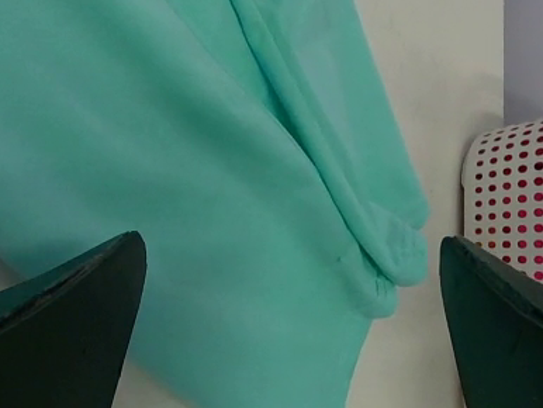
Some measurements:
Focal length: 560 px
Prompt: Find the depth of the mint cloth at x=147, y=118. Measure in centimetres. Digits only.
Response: 21.1

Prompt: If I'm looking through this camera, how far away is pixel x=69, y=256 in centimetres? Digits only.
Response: 18.8

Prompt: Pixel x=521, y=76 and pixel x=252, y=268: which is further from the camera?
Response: pixel x=521, y=76

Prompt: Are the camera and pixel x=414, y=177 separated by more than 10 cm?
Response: Yes

